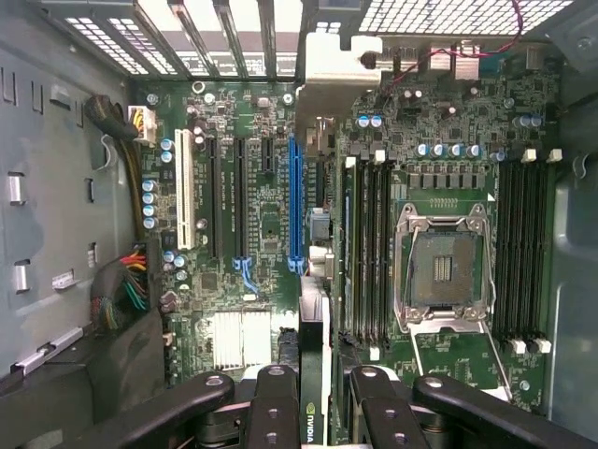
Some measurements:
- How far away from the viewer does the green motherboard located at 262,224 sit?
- Roughly 28.3 centimetres
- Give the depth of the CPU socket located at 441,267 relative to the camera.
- Roughly 29.0 centimetres
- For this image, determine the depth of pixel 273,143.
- Roughly 27.5 centimetres
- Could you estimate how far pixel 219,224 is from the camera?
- Roughly 28.0 centimetres
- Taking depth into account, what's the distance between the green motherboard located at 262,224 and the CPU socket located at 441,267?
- Roughly 14.5 centimetres
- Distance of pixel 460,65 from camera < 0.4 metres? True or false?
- True
